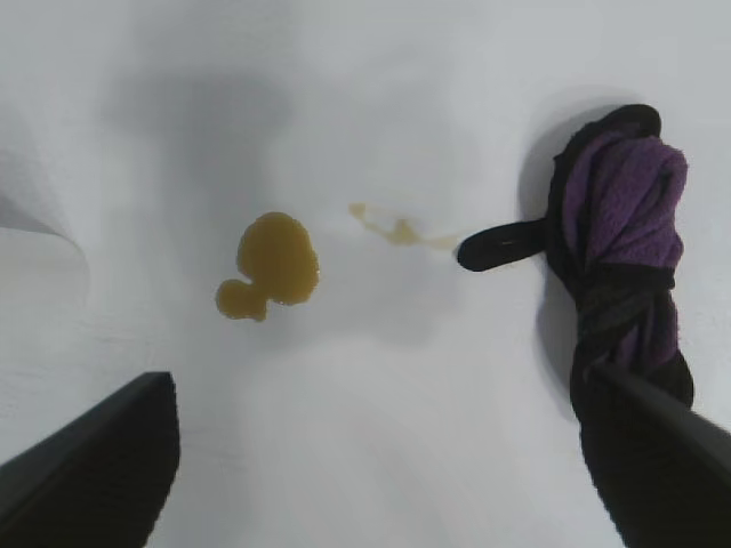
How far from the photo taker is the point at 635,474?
102 mm

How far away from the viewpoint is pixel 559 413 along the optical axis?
0.265 metres

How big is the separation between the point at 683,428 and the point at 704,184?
7.64 inches

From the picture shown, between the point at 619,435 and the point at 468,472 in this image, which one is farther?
the point at 468,472

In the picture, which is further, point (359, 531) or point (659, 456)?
point (359, 531)

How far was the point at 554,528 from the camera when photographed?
0.863 feet

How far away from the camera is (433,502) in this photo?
27.3cm

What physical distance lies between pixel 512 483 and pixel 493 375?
4.9cm

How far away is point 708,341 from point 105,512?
24.5 centimetres

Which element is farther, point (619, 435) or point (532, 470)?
point (532, 470)

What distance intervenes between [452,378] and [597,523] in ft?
0.286

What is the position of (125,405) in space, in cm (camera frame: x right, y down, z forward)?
(-4.2, 2.5, 10.1)

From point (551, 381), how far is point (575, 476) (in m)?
0.042

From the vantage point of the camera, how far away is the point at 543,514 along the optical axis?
264mm

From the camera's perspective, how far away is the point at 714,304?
25.2 centimetres

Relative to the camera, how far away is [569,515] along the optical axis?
26.1 cm

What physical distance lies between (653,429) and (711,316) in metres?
0.186

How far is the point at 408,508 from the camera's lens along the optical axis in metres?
0.275

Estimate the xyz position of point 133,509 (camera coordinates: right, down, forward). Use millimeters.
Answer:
(-41, 43, 102)

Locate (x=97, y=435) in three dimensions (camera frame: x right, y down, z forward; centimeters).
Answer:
(-4.2, 2.7, 9.2)

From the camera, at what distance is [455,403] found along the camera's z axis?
0.894ft
